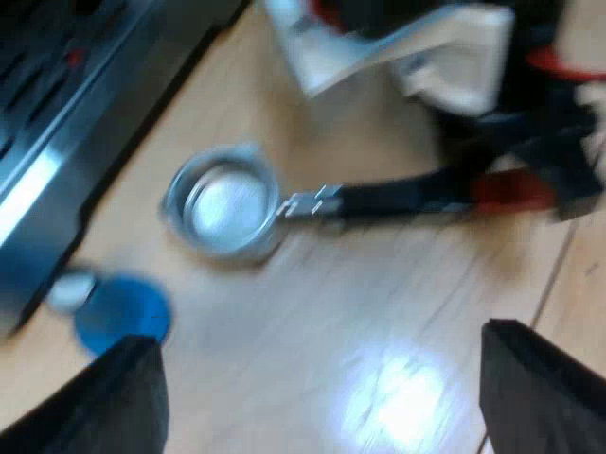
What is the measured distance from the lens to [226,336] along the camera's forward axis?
1.015 ft

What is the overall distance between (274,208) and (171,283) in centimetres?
7.4

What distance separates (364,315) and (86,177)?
0.548ft

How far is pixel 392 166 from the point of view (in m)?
0.344

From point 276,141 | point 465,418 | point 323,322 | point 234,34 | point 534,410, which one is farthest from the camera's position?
point 234,34

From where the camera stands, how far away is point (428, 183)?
31.0 cm

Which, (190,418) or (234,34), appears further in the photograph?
(234,34)

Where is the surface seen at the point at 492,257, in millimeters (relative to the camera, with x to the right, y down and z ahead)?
(101, 9, 319)

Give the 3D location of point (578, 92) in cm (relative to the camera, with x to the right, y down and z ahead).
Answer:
(11.1, -6.2, 24.1)

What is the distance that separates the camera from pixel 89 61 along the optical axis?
0.314 metres

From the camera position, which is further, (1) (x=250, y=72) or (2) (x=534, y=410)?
(1) (x=250, y=72)

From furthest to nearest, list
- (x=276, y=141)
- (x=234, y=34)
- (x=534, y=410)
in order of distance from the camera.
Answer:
1. (x=234, y=34)
2. (x=276, y=141)
3. (x=534, y=410)

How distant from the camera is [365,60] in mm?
224

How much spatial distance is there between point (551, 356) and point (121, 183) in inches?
11.78

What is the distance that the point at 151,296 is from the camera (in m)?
0.306

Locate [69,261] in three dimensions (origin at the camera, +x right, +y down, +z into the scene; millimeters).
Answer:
(-137, 11, 330)

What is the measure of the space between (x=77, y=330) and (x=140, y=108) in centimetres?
12.8

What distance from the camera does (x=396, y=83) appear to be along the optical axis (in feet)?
1.204

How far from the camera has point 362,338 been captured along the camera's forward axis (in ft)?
1.003

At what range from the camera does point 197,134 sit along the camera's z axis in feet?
1.178

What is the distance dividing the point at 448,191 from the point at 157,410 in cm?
22.7

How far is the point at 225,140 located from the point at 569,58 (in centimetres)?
22.4
